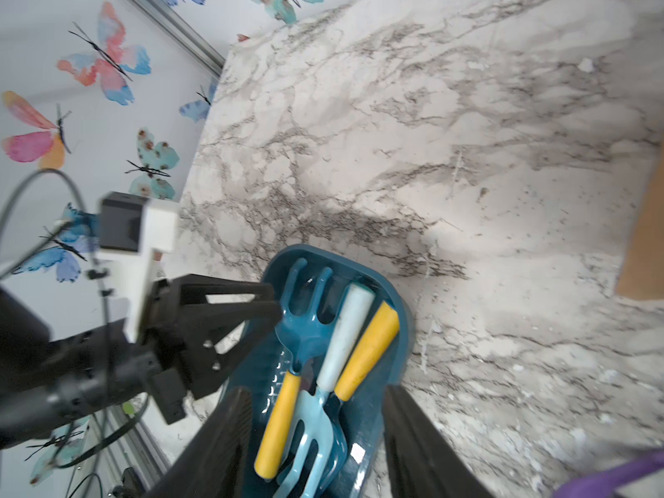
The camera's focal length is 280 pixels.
How far past the fingertips, in the pointing direction, is the yellow handle at 385,324? Use cm. Leave out the unit. -> 11.9
On which side, left or right, of the fingers is the yellow handle at 385,324? -> right
